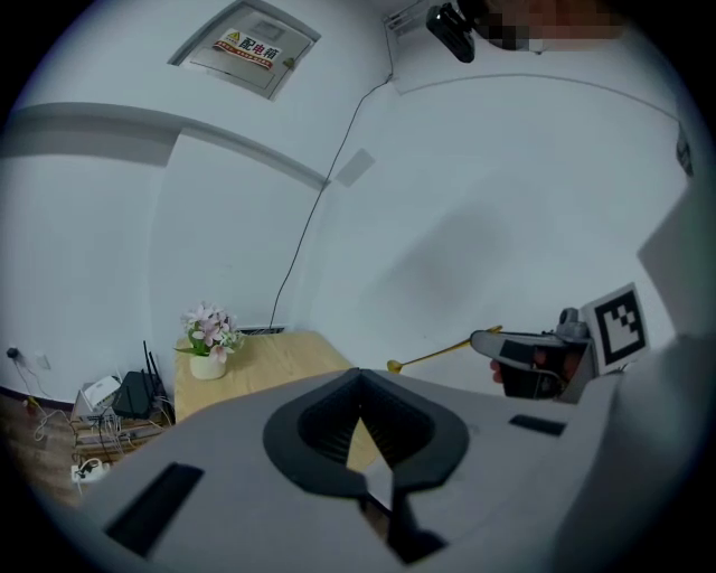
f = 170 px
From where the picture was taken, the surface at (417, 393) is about 7.4 cm away.
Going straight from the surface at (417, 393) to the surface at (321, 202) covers 88.2 cm.
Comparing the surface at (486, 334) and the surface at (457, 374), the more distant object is the surface at (457, 374).
